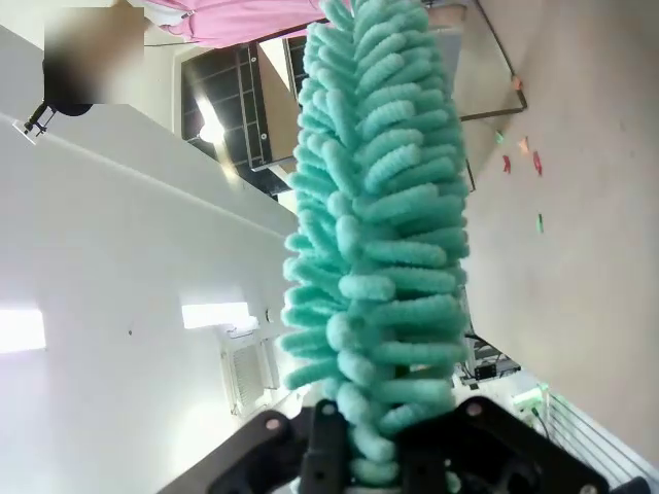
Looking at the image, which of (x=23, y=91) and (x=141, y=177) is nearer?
(x=23, y=91)

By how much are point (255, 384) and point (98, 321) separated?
1.89m

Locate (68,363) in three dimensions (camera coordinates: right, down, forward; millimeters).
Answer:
(-1309, 541, 1564)

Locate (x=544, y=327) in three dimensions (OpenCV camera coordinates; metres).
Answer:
(0.338, 0.106, 0.501)

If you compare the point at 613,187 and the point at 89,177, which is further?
the point at 89,177

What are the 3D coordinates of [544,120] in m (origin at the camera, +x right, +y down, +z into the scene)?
(0.260, -0.162, 0.368)

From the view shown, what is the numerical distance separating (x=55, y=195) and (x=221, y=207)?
1.87 metres

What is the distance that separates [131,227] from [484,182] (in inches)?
86.90

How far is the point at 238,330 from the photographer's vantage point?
11.036ft

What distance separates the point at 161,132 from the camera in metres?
2.60

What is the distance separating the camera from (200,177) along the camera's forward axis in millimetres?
3120

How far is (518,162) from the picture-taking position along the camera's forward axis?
48.8cm

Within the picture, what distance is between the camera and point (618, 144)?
9.26 inches

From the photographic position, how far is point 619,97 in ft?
0.69

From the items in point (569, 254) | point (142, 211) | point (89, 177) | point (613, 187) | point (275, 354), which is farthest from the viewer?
point (275, 354)

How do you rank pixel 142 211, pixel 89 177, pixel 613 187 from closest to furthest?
pixel 613 187 < pixel 89 177 < pixel 142 211

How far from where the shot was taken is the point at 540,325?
51.9 centimetres

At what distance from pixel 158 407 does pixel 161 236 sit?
3.928 ft

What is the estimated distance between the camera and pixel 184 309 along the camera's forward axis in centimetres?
266.2

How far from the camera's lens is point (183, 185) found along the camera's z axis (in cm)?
287.5

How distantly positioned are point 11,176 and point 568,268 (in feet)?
6.96

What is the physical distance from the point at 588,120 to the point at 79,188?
2295mm
